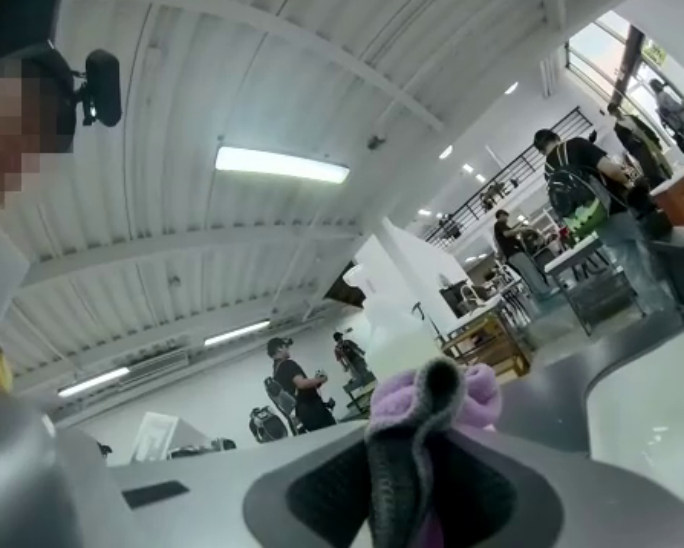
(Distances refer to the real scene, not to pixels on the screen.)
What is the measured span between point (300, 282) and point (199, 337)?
6.651ft

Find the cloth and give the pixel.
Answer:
[432,391]

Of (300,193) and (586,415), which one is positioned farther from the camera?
(300,193)

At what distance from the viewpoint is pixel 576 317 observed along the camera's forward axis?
1550mm

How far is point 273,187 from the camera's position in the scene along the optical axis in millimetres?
2384

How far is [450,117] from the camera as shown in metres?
2.313

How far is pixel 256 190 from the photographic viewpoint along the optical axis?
7.555 feet

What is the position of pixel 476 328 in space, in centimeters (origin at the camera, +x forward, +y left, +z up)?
(178.0, -118.8, -47.2)

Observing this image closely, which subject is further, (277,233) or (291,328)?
(291,328)

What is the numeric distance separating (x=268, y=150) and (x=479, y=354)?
2554 mm

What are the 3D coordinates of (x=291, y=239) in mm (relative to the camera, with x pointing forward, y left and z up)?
(2970, 630, 428)

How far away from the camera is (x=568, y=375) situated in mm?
227

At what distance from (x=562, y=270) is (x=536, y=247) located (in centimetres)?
131.8

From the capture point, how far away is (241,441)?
3.470m

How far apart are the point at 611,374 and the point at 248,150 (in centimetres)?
203.3

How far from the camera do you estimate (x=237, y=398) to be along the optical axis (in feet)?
12.748

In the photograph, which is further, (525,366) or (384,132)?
(384,132)

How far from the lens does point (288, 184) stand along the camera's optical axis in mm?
2445
